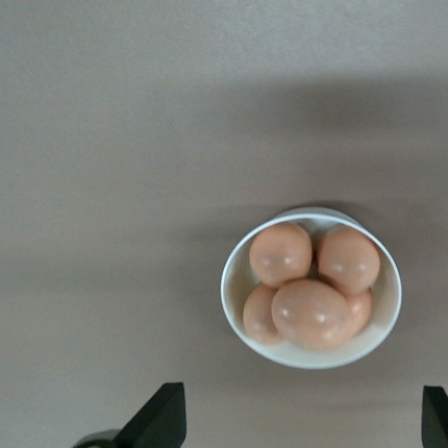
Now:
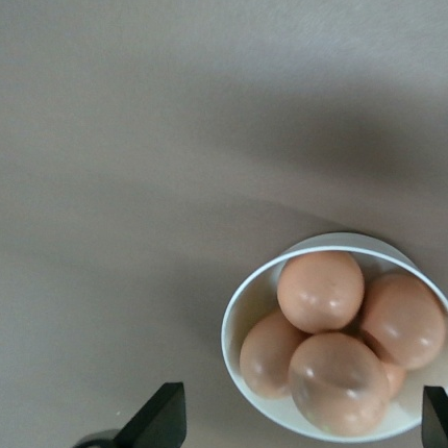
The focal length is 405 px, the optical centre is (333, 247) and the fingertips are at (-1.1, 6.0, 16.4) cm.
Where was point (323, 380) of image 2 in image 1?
[297, 315]
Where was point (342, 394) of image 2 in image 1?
[314, 320]
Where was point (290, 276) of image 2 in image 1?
[254, 250]
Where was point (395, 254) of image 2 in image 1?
[333, 214]
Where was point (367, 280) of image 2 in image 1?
[313, 239]
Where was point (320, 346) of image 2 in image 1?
[288, 292]
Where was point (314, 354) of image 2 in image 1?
[285, 299]
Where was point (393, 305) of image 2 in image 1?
[336, 250]
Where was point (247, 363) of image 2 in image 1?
[250, 325]
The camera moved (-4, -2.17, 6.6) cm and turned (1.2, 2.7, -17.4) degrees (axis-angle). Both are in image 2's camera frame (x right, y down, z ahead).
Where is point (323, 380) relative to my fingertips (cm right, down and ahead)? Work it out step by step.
In image 1: (297, 315)
Lens distortion: small
Without the rotation = (297, 315) rotated by (-1.2, -2.7, 17.4) degrees = (258, 307)
Shift in y = 307 − 380 = -73 px
Pixels from centre = 307 − 247 = 60 px
Depth = (focal length × move down − pixels from centre × move ahead) ÷ shift = (405 × (-2.17) − 60 × 6.6) ÷ (-73) = (-878.85 − 396) ÷ (-73) = -1274.85 ÷ (-73) = 17.5 cm
Right of the camera = (x − centre x) × depth ÷ focal length = (323 − 333) × 17.5 ÷ 405 = -0.4 cm
Down from the camera = (y − centre y) × depth ÷ focal length = (380 − 247) × 17.5 ÷ 405 = 5.7 cm
Offset = (right, down, depth) − fingertips = (-0.4, 5.7, 17.5) − (-1.1, 6.0, 16.4) = (0.7, -0.3, 1.1) cm
Between the fingers? maybe
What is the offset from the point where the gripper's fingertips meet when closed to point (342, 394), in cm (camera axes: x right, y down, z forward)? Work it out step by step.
In image 1: (314, 320)
Lens distortion: small
Without the rotation = (314, 320) rotated by (-1.2, -2.7, 17.4) degrees = (273, 317)
Shift in y = 317 − 394 = -77 px
Pixels from centre = 317 − 247 = 70 px
Depth = (focal length × move down − pixels from centre × move ahead) ÷ shift = (405 × (-2.17) − 70 × 6.6) ÷ (-77) = (-878.85 − 462) ÷ (-77) = -1340.85 ÷ (-77) = 17.4 cm
Right of the camera = (x − centre x) × depth ÷ focal length = (342 − 333) × 17.4 ÷ 405 = 0.4 cm
Down from the camera = (y − centre y) × depth ÷ focal length = (394 − 247) × 17.4 ÷ 405 = 6.3 cm
Offset = (right, down, depth) − fingertips = (0.4, 6.3, 17.4) − (-1.1, 6.0, 16.4) = (1.5, 0.3, 1.0) cm
Between the fingers? maybe
